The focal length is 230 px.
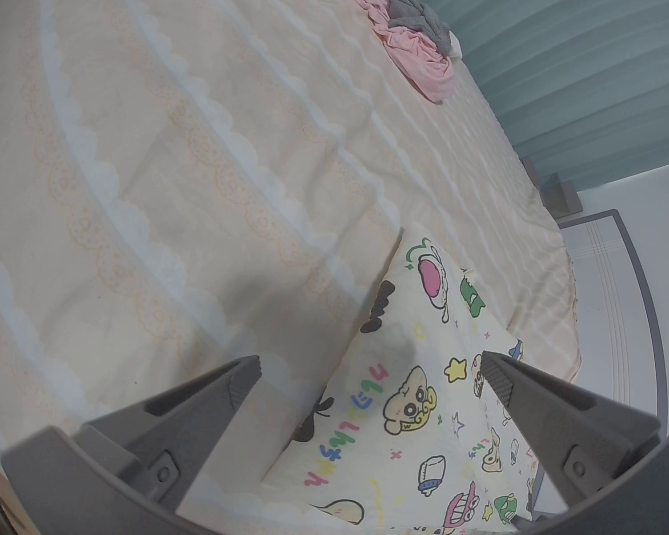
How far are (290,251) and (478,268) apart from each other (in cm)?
27.5

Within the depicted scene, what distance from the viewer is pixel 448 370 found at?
155mm

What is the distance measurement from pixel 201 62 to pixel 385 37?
12.66 inches

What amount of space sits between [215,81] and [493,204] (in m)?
0.492

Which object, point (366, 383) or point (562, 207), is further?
point (562, 207)

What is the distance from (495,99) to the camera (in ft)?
2.866

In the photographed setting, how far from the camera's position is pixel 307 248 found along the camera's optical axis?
0.495 ft

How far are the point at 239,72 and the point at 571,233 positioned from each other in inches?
60.46

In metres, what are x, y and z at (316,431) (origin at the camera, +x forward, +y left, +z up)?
(0.114, 0.012, -0.091)

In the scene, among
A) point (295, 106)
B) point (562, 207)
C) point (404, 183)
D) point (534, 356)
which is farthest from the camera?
point (562, 207)

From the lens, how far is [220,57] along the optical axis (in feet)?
0.412

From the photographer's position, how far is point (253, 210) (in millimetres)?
134

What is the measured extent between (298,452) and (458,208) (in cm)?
31.9

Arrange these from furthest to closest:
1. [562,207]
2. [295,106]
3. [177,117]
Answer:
[562,207]
[295,106]
[177,117]

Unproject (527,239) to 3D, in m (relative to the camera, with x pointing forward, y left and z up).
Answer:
(0.504, -0.537, 0.068)

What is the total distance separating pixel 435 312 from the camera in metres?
0.156

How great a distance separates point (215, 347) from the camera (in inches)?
4.33

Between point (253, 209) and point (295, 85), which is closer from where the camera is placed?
point (253, 209)

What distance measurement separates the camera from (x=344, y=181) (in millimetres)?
174

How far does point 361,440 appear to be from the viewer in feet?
0.365

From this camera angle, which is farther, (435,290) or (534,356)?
(534,356)

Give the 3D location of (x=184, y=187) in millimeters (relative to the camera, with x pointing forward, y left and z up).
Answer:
(113, 84, 42)

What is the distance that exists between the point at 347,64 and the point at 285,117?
0.139 meters
